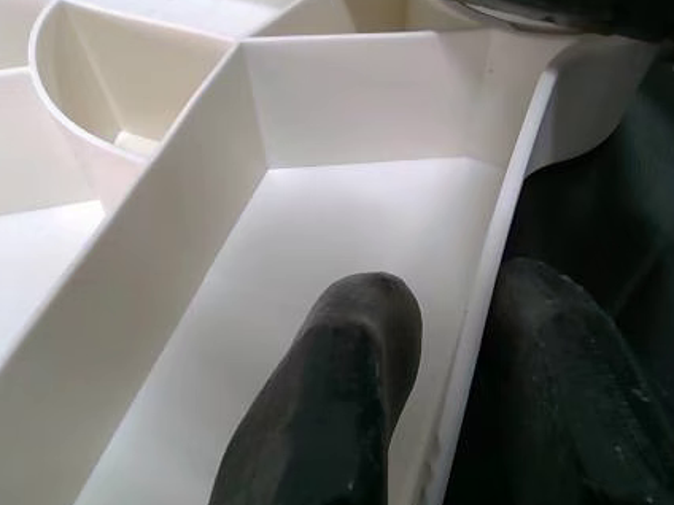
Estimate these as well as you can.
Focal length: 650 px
more remote of pixel column 19, row 397 and pixel column 671, row 140 ... pixel column 671, row 140
pixel column 65, row 161 depth from viewpoint ... 14 centimeters
estimated depth of the rim wall located at column 482, row 280 ... 8 centimeters
